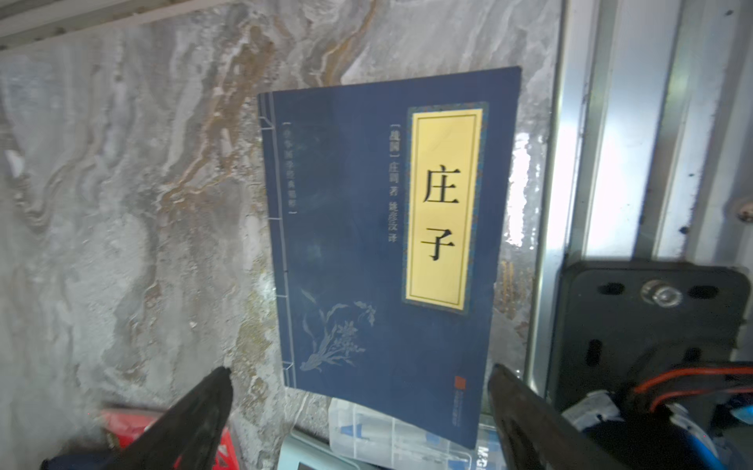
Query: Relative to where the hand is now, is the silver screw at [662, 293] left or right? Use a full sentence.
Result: Compared with the jaws, the silver screw at [662, 293] is off to the right.
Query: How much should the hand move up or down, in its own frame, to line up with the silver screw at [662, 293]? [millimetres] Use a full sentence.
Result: To bring the jaws onto the silver screw at [662, 293] vertically in the wrist view, the gripper should travel 7mm up.
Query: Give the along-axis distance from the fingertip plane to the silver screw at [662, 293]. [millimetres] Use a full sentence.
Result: Looking down the gripper's axis, the fingertips are behind the silver screw at [662, 293] by 35mm.
